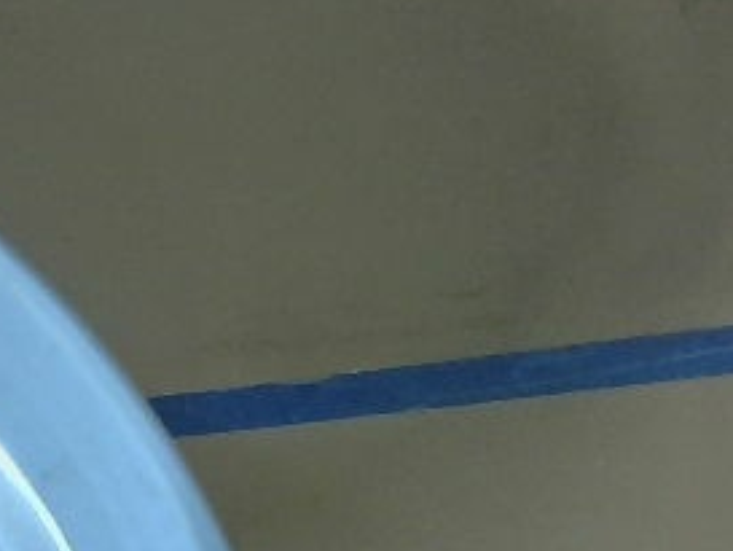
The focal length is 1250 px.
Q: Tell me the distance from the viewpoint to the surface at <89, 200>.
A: ~10.5 inches
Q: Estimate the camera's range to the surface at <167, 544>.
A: ~6.3 inches
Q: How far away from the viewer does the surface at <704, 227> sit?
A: ~10.3 inches
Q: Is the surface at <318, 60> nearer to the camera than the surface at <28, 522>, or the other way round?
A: the surface at <28, 522>
